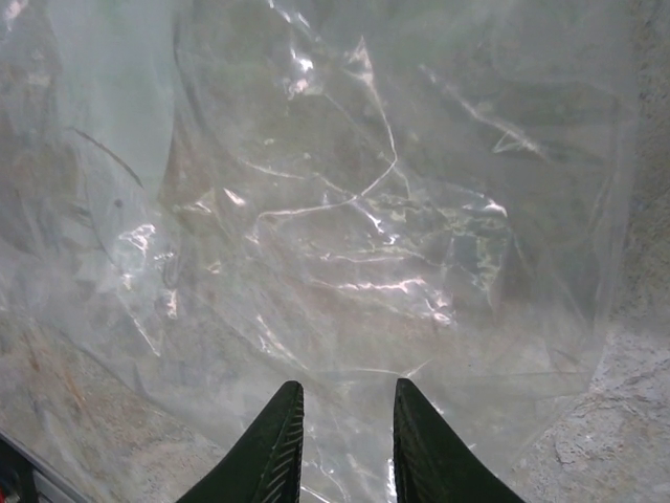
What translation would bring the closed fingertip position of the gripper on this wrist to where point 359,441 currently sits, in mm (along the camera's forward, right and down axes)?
(61, 6, 38)

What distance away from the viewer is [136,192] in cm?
17.7

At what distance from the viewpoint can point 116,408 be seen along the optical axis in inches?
9.35

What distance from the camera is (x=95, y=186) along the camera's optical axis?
19.0 cm

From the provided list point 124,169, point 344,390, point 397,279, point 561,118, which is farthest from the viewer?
point 124,169

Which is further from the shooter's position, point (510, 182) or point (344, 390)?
point (344, 390)

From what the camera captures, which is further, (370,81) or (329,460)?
(329,460)

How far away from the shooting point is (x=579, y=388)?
0.113 m

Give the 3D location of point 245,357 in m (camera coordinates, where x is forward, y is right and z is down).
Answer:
(0.173, -0.040, 0.045)

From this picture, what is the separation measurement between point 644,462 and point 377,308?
0.276ft

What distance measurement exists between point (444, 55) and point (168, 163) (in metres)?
0.113

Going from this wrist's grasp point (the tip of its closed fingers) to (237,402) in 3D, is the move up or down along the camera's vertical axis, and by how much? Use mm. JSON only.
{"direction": "down", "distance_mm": 33}

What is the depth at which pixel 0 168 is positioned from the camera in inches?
8.88

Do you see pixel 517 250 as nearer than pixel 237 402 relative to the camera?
Yes

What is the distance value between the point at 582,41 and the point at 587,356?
0.259 feet

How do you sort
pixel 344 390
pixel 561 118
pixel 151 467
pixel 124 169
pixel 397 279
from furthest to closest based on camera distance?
pixel 151 467 → pixel 124 169 → pixel 344 390 → pixel 397 279 → pixel 561 118

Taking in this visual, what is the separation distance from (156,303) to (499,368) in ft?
0.497

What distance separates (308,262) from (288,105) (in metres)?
0.053

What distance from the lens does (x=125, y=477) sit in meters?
0.257

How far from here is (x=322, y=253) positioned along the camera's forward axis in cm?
14.0

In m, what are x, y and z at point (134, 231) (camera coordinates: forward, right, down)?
(0.185, -0.093, -0.010)

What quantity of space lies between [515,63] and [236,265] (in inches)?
4.57

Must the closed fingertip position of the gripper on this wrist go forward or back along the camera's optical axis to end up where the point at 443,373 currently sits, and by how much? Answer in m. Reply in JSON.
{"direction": "forward", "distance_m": 0.036}

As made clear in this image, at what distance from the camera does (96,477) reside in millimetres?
277

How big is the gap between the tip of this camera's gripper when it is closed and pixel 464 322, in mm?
48

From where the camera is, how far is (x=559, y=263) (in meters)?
0.107

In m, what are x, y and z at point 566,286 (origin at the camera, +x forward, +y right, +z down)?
(0.107, 0.060, 0.009)
